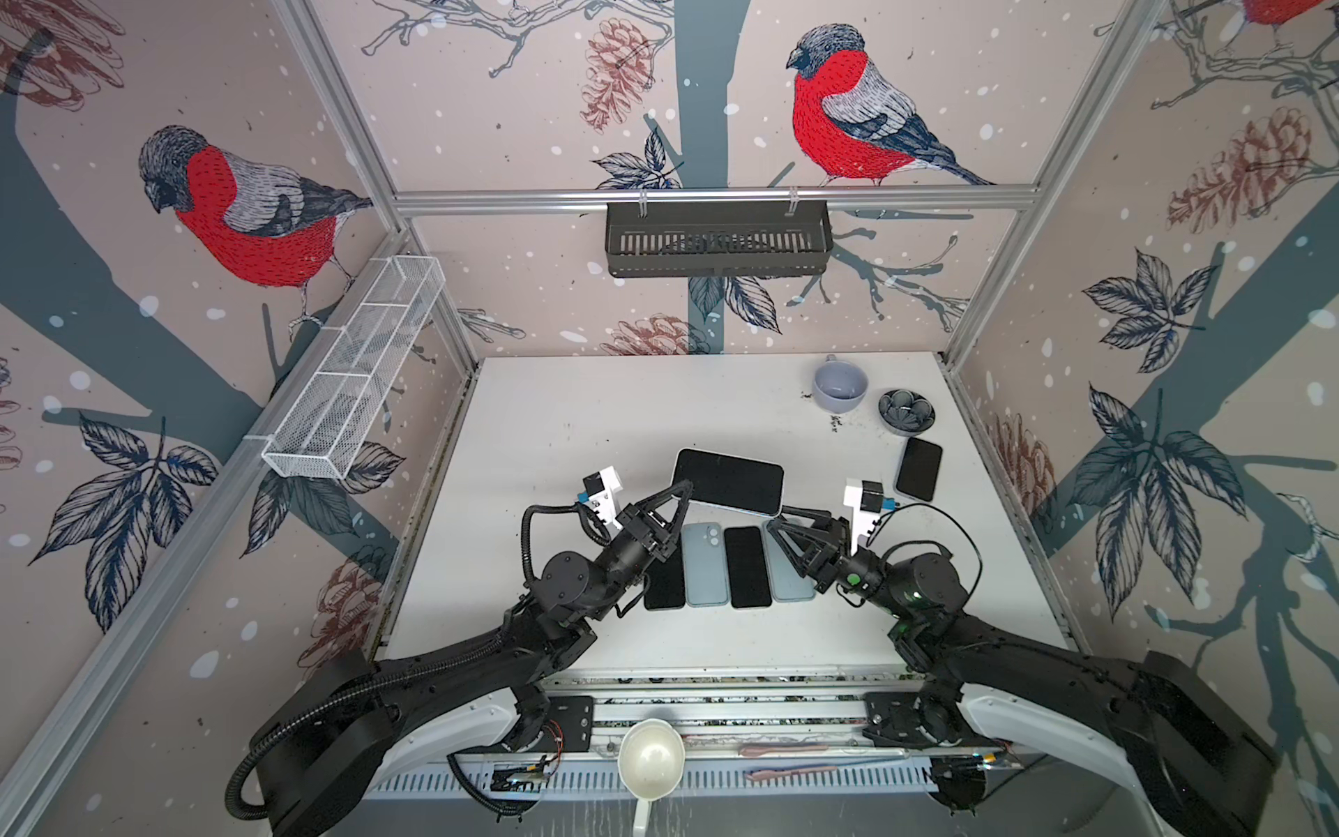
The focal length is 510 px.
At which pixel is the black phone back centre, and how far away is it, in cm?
(747, 573), 89.1 cm
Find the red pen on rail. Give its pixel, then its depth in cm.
(763, 774), 67.9 cm
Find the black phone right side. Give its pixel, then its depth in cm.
(918, 476), 101.7 cm
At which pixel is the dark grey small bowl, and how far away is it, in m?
(904, 411), 1.117 m
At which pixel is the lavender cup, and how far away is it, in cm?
(840, 386), 114.6 cm
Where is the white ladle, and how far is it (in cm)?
(651, 752), 71.4 cm
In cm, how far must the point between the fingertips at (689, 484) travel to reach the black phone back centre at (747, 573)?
29.6
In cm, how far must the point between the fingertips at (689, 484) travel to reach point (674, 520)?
5.9
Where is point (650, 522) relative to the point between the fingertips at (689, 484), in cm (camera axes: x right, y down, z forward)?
-5.0, 4.2, -4.1
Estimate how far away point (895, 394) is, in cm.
110.7
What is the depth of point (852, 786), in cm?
69.9
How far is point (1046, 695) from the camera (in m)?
0.510
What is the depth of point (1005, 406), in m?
1.075
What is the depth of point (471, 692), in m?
0.515
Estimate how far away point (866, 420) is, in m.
1.127
